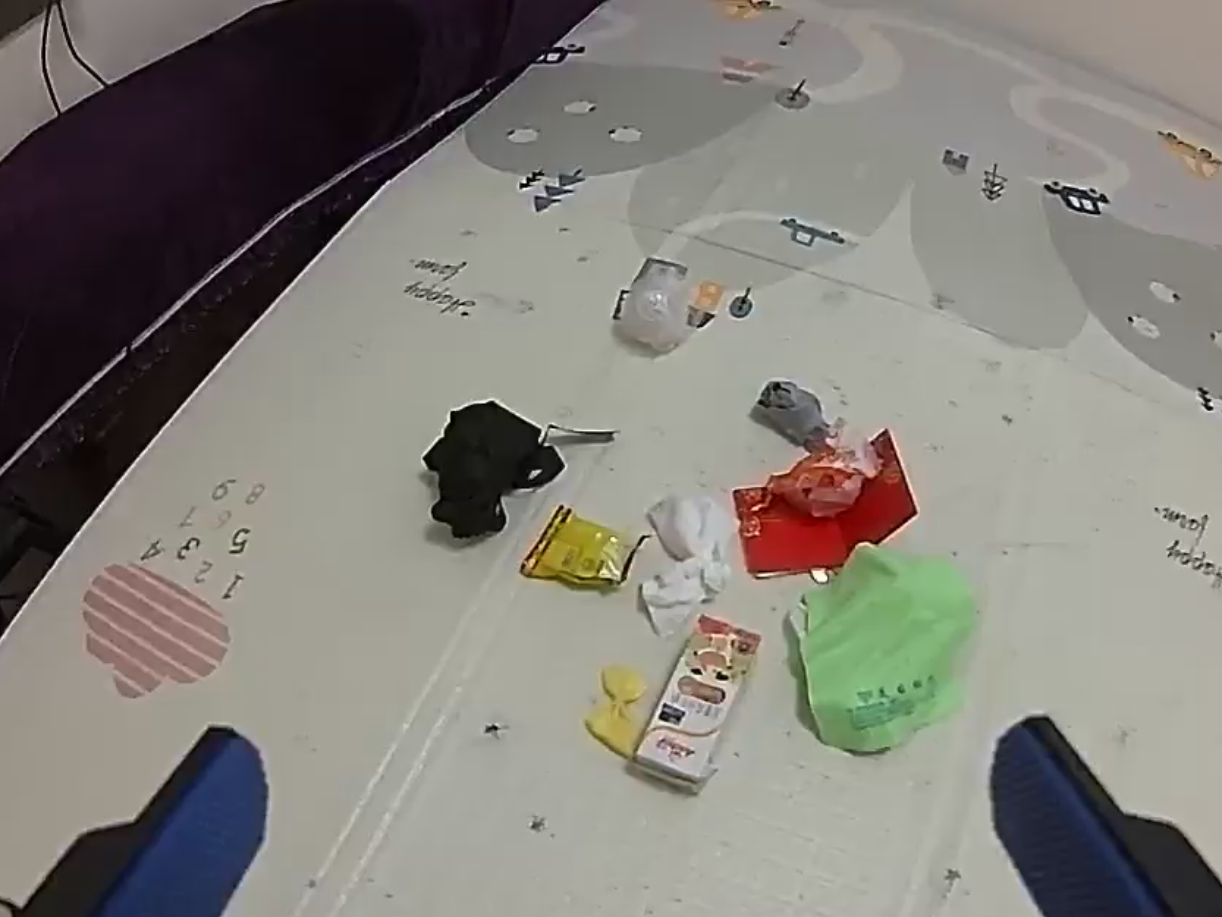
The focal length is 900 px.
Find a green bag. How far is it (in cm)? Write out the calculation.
Position in the image: (885, 633)
Edge pixels: (859, 750), (897, 551)
Apparent size = sqrt((897 - 859)**2 + (750 - 551)**2) = 203 px
Actual size ~ 15.0 cm
Depth = focal length * actual size / apparent size = 900 * 15.0 / 203 = 66.5 cm
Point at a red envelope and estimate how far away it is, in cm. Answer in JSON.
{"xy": [787, 540], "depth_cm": 72.8}
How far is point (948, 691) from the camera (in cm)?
65.2
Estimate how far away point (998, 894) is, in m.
0.559
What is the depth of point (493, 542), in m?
0.719
